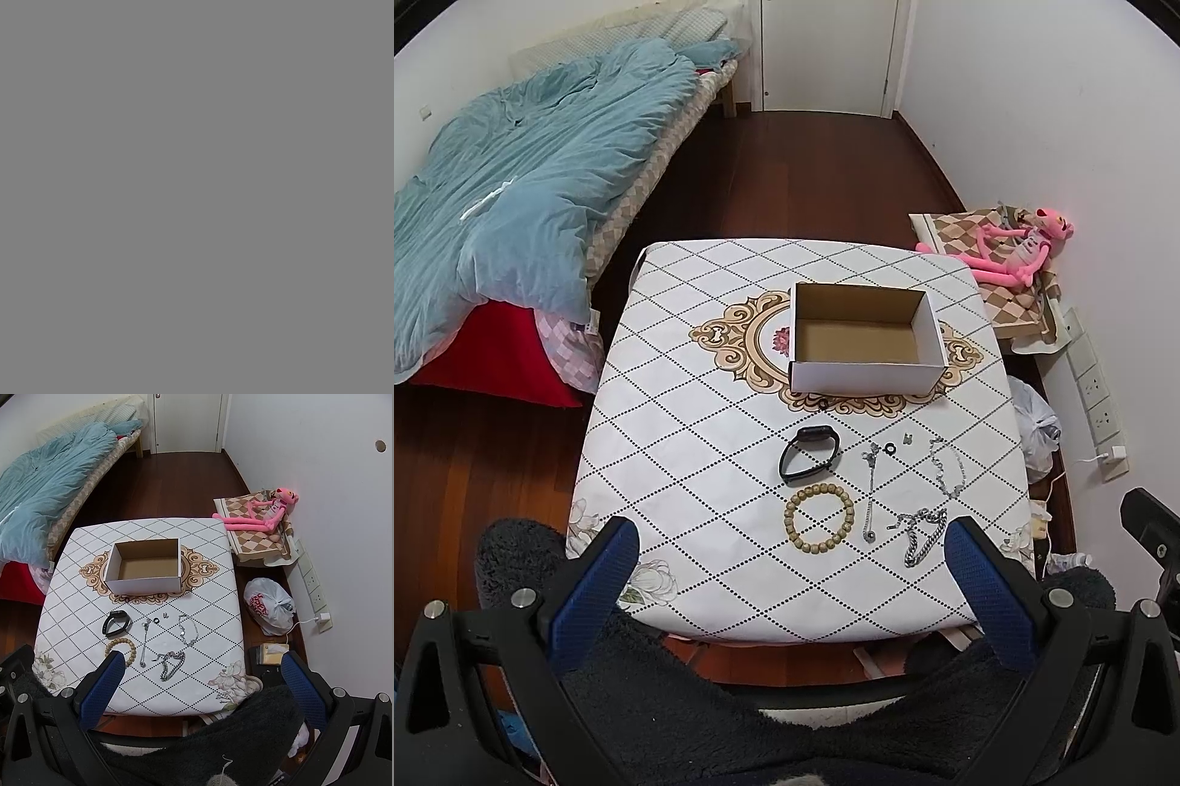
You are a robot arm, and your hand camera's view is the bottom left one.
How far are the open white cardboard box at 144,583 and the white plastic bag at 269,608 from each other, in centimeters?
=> roughly 54.2 cm
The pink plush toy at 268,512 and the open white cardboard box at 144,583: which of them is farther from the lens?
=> Farther: the pink plush toy
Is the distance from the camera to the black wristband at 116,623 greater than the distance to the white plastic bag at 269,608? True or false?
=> False
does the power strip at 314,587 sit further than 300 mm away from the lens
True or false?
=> True
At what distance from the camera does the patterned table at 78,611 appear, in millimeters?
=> Depth: 424 mm.
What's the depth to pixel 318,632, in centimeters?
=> About 65.4 cm from the camera.
